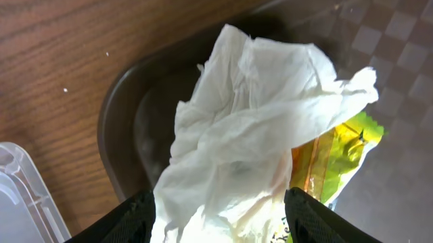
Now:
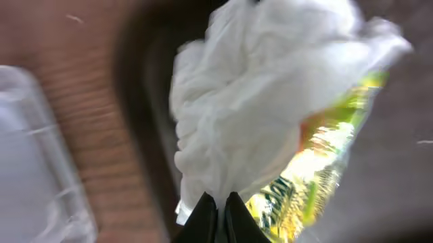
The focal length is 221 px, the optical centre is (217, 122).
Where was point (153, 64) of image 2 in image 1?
[142, 127]
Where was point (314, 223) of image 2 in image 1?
out of view
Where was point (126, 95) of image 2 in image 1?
[118, 160]
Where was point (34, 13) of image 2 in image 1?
[27, 88]
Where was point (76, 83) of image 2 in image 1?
[69, 151]
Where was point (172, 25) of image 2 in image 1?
[158, 87]
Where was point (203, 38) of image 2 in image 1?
[189, 98]
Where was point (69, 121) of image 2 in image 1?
[64, 189]
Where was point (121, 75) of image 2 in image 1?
[112, 140]
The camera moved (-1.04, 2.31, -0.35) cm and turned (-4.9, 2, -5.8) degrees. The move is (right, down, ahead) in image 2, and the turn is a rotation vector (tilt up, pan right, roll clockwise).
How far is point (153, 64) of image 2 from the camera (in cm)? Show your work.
Match in image 1: (142, 127)
Lens distortion: small
Without the rotation = (142, 127) rotated by (4.9, -2, 5.8) degrees = (134, 100)
Shift in y = 100 - 64 = 36 px
Pixels from centre = 100 - 122 = -22 px
Depth = (focal length * move down - pixels from centre * move ahead) / shift = (221 * 2.31 - (-22) * (-0.35)) / 36 = (510.51 - 7.7) / 36 = 502.81 / 36 = 14.0 cm
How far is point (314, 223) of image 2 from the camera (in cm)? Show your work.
Match in image 1: out of view, so can't triangulate
Depth by eye ≈ 14.2 cm
